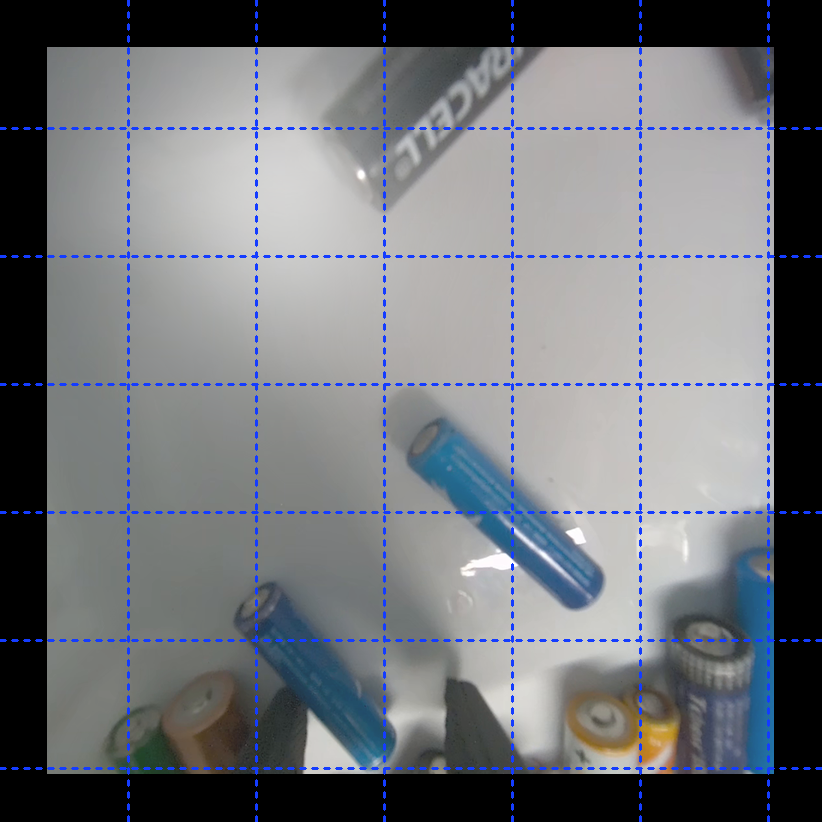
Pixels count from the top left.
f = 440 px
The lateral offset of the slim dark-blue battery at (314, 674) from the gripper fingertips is 12 mm to the left.
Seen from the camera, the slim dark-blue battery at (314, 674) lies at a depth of 84 mm.
